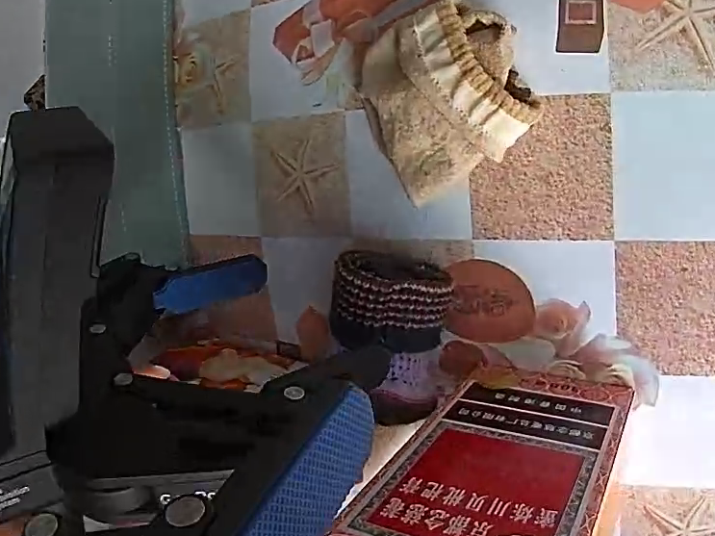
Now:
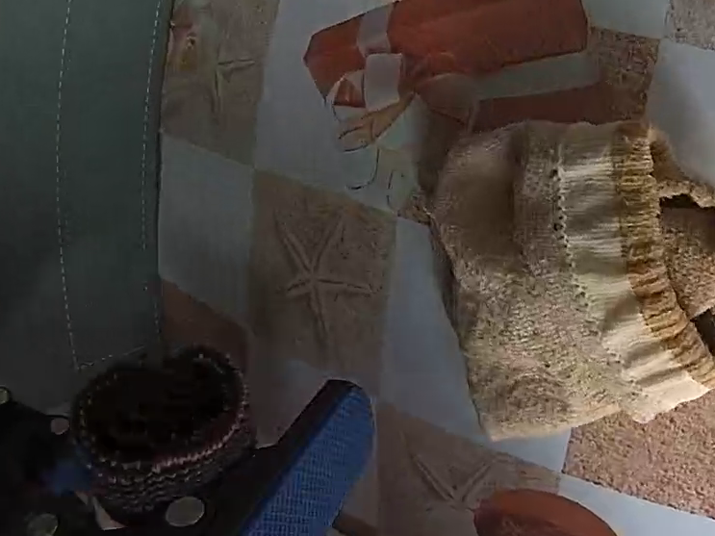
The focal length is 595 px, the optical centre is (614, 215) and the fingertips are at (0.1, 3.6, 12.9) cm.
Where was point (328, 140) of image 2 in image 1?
[296, 85]
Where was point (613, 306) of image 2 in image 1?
[453, 83]
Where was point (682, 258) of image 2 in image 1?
[483, 51]
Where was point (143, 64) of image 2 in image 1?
[161, 87]
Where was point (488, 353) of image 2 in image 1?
[403, 149]
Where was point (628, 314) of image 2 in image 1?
[461, 84]
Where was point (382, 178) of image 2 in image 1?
[332, 92]
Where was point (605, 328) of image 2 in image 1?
[452, 96]
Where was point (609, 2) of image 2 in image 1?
out of view
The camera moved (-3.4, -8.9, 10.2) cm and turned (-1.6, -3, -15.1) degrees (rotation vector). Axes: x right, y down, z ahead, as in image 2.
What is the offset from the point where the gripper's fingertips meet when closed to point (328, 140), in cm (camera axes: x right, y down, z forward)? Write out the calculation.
In image 1: (296, 85)
Lens distortion: too large to triangulate
Estimated depth: about 16.9 cm
Right of the camera: about -8.9 cm
Down from the camera: about -2.3 cm
From the fingertips = (right, down, depth) - fingertips = (-8.9, -2.3, 16.9) - (0.1, 3.6, 12.9) = (-9.0, -5.9, 4.0) cm
Is that point where the fingertips would close? no
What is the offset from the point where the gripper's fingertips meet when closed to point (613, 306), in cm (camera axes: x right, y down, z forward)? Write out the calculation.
In image 1: (453, 83)
Lens distortion: small
Without the rotation = (453, 83) rotated by (1.6, 3, 15.1) degrees = (526, 34)
Shift in y = 34 - 306 = -272 px
Pixels from centre = 34 - 215 = -181 px
Depth = (focal length * move down - pixels from centre * move ahead) / shift = (595 * (-8.9) - (-181) * 10.2) / (-272) = (-5295.5 - (-1846.2)) / (-272) = -3449.3 / (-272) = 12.7 cm
Right of the camera = (x - centre x) * depth / focal length = (613 - 614) * 12.7 / 595 = 0.0 cm
Down from the camera = (y - centre y) * depth / focal length = (306 - 215) * 12.7 / 595 = 1.9 cm
From the fingertips = (right, down, depth) - fingertips = (0.0, 1.9, 12.7) - (0.1, 3.6, 12.9) = (-0.1, -1.7, -0.2) cm
Is that point where the fingertips would close? maybe
